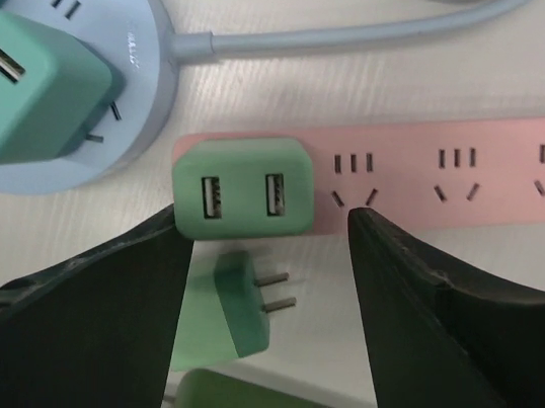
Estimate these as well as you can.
Looking at the picture, is the pink power strip at (463, 171) down or up from the round blue hub at (138, 54)? Just say which.
down
In image terms, is the needed movement of the pink power strip at (463, 171) to the left or to the right to align it with the gripper?
left
Which vertical direction in the frame gets the round blue hub at (138, 54) over to the green two-port USB plug at (244, 188)?
down
Left or right in the image: which way should the round blue hub at (138, 54) be moved to line up with the gripper?
right
